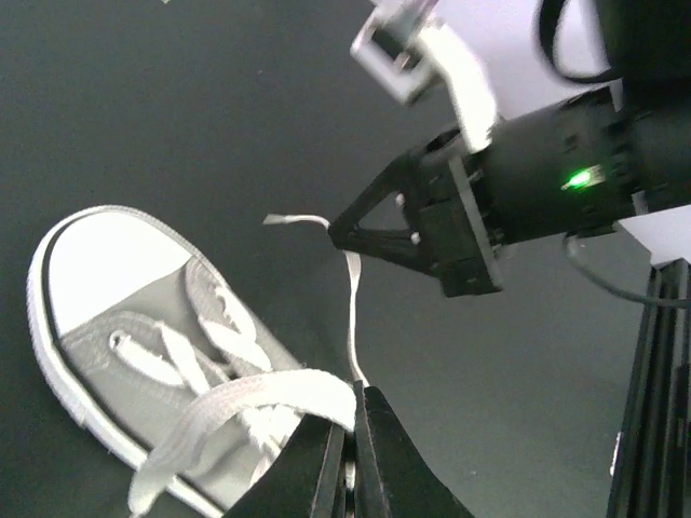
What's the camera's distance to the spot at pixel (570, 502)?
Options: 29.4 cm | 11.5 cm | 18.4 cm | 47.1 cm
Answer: 29.4 cm
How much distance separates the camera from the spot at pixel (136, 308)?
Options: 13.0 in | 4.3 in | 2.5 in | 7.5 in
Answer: 7.5 in
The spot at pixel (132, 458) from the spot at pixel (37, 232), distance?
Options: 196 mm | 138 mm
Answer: 138 mm
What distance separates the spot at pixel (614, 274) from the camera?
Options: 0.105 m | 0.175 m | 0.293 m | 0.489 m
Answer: 0.489 m
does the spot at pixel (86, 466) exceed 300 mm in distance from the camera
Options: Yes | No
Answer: No
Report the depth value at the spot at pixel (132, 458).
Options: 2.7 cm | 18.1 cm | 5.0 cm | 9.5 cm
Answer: 18.1 cm
